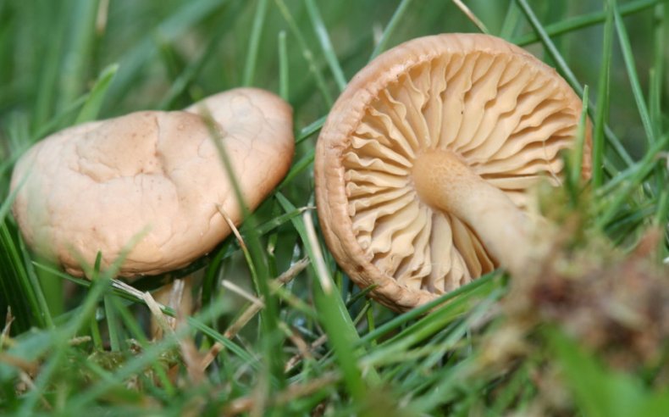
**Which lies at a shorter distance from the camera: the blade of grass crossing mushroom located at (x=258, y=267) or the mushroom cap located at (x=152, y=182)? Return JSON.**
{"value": "blade of grass crossing mushroom"}

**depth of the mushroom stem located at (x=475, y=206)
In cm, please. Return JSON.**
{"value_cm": 15.3}

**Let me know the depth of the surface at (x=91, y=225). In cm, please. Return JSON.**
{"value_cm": 15.5}

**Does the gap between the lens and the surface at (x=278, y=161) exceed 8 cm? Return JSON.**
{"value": true}

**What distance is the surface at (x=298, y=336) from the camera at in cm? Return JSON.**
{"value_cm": 16.8}

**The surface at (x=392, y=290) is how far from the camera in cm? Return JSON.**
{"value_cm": 15.6}

